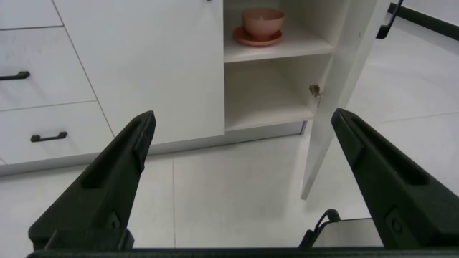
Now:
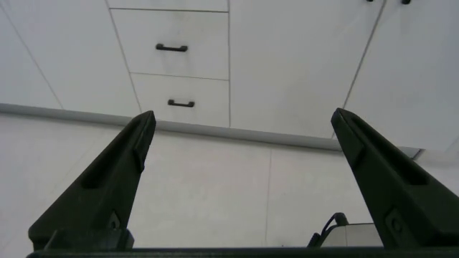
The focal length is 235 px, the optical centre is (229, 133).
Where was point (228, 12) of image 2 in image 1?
[63, 26]
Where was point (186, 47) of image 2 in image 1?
[26, 73]
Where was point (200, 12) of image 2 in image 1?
[26, 29]
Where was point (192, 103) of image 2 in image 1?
[64, 133]
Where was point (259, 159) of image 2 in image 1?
[162, 173]
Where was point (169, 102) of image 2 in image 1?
[33, 139]
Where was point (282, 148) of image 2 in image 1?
[184, 155]
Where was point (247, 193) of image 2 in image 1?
[151, 214]
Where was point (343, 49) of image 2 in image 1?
[203, 47]
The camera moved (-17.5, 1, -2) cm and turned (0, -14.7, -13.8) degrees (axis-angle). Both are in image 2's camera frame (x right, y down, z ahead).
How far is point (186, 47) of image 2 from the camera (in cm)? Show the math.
Same point in image 1: (26, 73)
Lens distortion: small
Without the rotation = (26, 73) rotated by (0, 14.7, 13.8) degrees = (129, 49)
Parallax in x = 129 - 186 = -57 px
Pixels from centre = 129 - 229 = -100 px
Depth = (focal length * move right - pixels from centre * move ahead) / parallax = (235 * (-17.5) - (-100) * (-2)) / (-57) = (-4112.5 - 200) / (-57) = -4312.5 / (-57) = 75.7 cm
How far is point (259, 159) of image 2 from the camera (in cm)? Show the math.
Same point in image 1: (162, 173)
Lens distortion: small
Without the rotation = (162, 173) rotated by (0, 14.7, 13.8) degrees = (216, 162)
Parallax in x = 216 - 259 = -43 px
Pixels from centre = 216 - 229 = -13 px
Depth = (focal length * move right - pixels from centre * move ahead) / parallax = (235 * (-17.5) - (-13) * (-2)) / (-43) = (-4112.5 - 26) / (-43) = -4138.5 / (-43) = 96.2 cm
